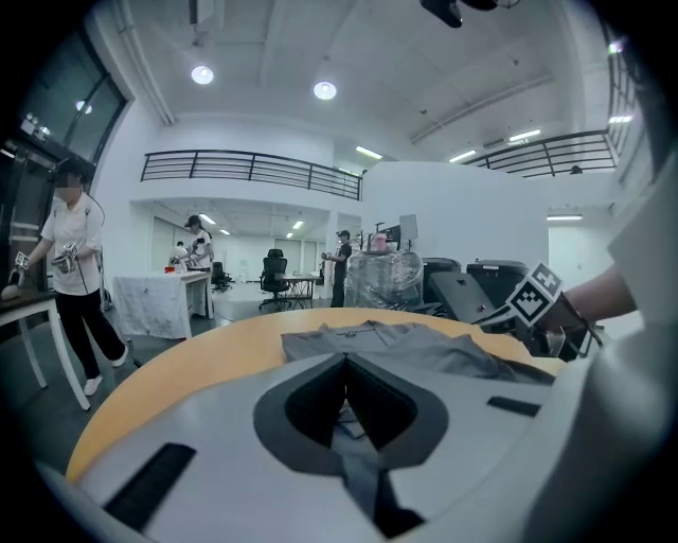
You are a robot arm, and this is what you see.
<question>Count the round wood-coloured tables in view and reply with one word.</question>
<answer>One</answer>
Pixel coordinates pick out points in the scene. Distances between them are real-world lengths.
<question>What distance is there between the spot at pixel column 242, row 346 and the spot at pixel column 376, row 179? Round it.</question>
<answer>Approximately 15 feet</answer>
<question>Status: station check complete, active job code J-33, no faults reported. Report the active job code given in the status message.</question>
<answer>The active job code is J-33.</answer>
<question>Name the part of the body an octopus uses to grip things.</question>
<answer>Suckers on its arms</answer>
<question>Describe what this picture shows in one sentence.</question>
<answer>A wide-angle view of a bright indoor workspace shows a grey garment on a round wooden table, with several people working at other tables in the background.</answer>
<question>How far is the grey fabric at column 407, row 345 located from the spot at pixel column 228, row 203? Round it.</question>
<answer>Approximately 15 feet</answer>
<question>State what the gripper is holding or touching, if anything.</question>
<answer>Grey fabric is visible between the jaws, but it isn't clear whether they are gripping it.</answer>
